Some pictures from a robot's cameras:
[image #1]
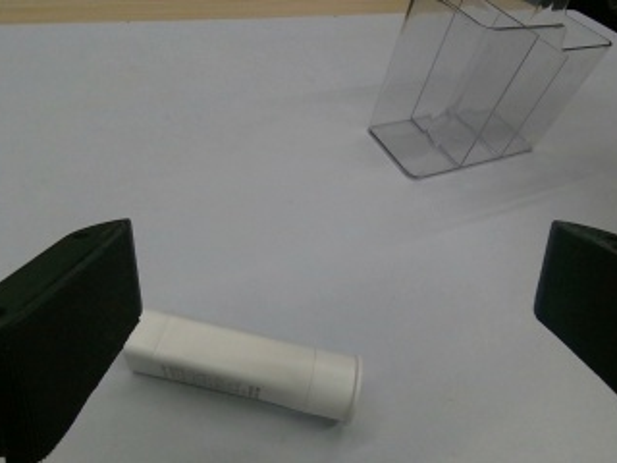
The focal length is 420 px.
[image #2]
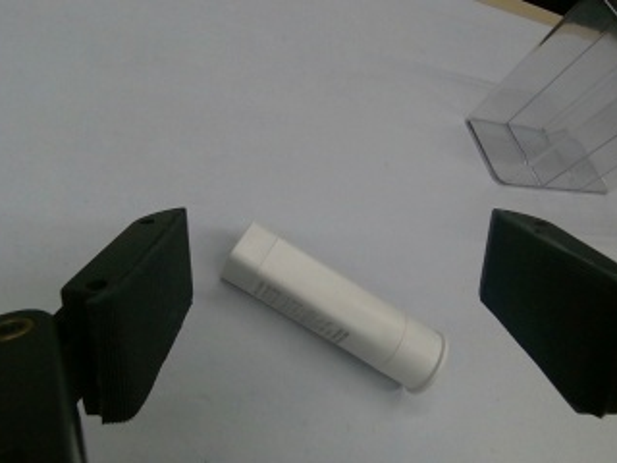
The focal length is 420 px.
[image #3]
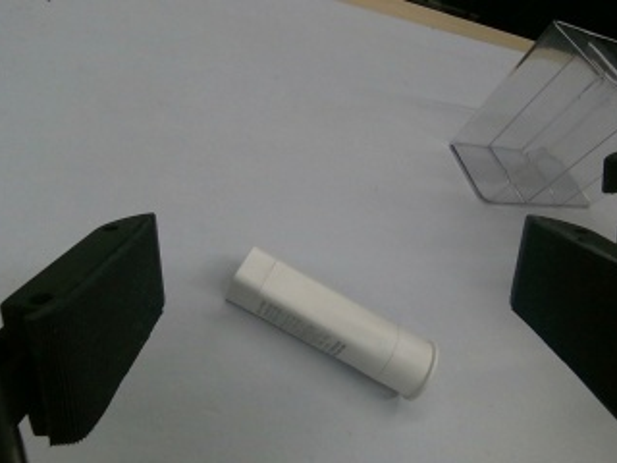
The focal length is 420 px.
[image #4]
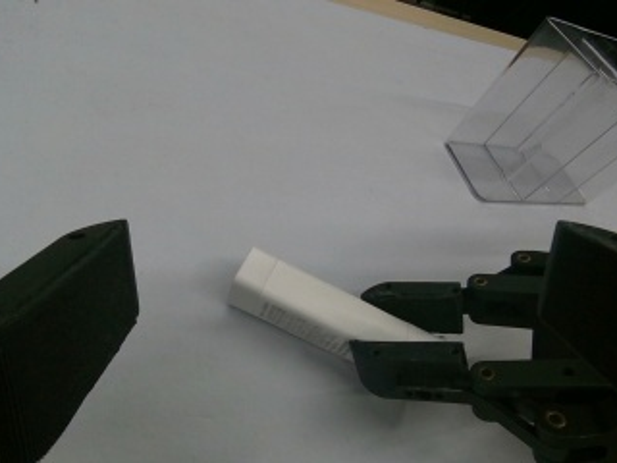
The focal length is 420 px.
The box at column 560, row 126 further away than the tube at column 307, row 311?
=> yes
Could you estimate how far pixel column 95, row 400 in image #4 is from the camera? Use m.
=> 0.141
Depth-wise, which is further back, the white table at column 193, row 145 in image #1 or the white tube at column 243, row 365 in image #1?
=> white table
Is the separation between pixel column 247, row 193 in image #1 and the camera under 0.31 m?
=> yes
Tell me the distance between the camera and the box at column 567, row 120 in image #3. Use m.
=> 0.244
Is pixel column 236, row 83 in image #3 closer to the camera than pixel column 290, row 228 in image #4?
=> no
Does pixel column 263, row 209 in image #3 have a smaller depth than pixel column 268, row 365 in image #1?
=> no
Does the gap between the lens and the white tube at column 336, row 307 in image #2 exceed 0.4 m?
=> no
